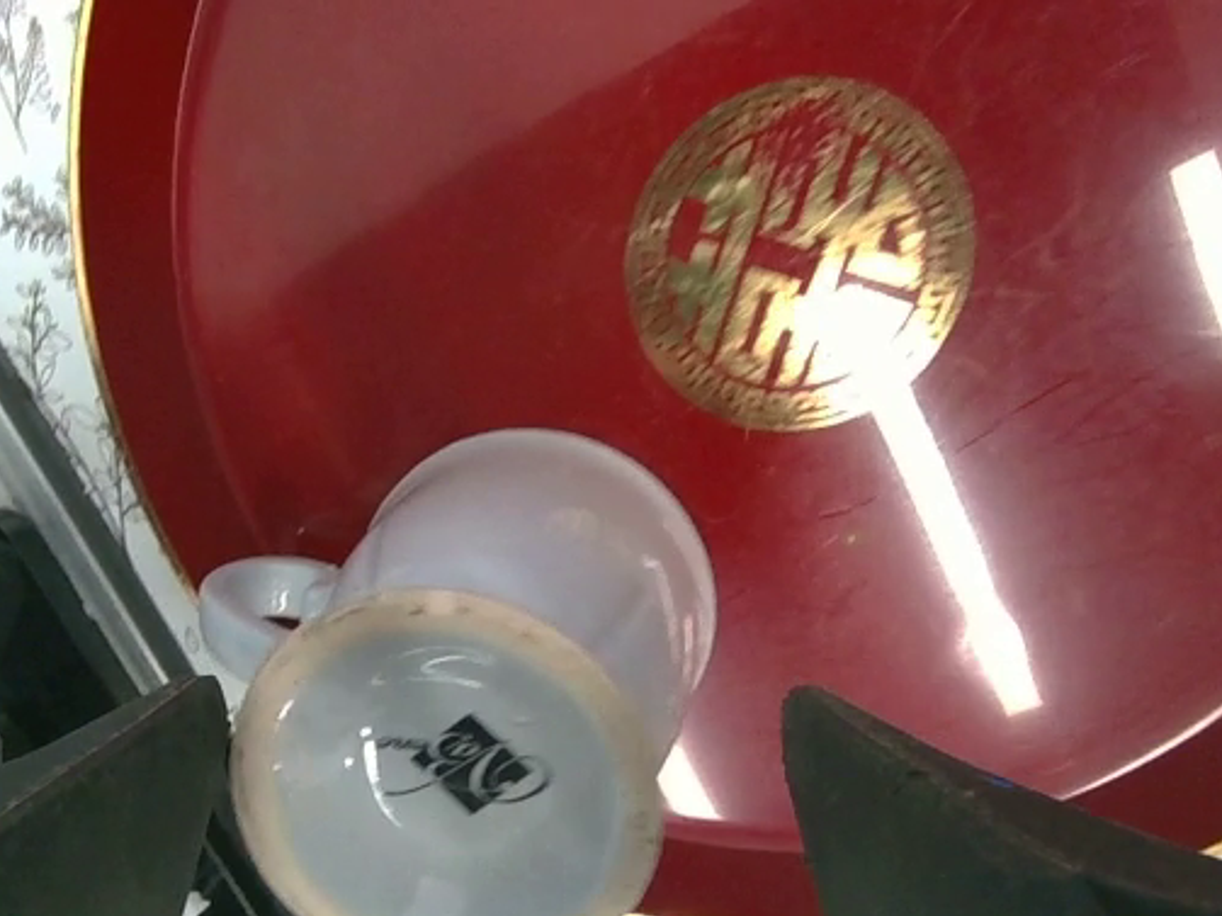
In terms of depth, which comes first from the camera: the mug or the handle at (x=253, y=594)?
The mug.
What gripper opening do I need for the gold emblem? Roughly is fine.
7 centimeters.
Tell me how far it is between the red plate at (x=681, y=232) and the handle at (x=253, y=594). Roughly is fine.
12 centimeters.
